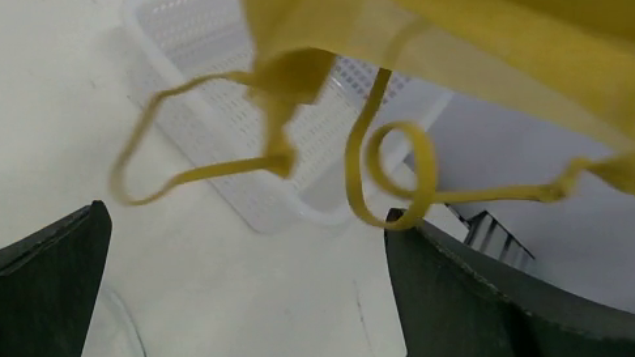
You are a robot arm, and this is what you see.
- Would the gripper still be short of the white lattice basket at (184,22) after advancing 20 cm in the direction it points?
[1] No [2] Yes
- 2
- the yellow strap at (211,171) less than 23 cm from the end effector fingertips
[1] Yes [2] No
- 2
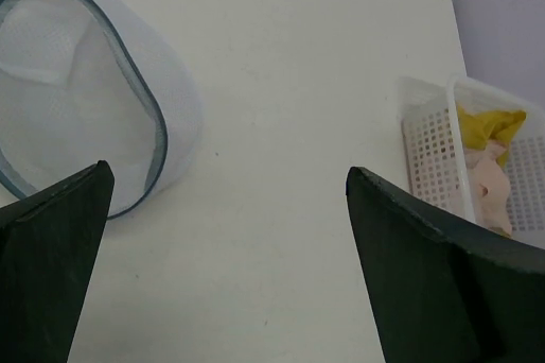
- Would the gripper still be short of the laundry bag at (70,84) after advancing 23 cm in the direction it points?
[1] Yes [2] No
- 2
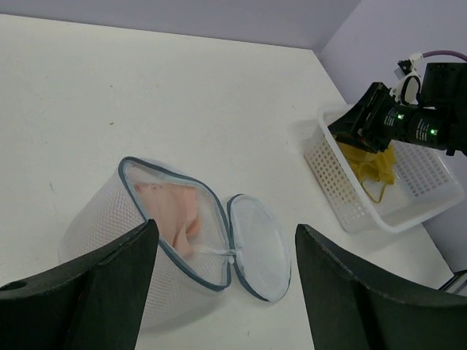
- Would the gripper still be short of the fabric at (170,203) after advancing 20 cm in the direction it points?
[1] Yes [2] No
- 2
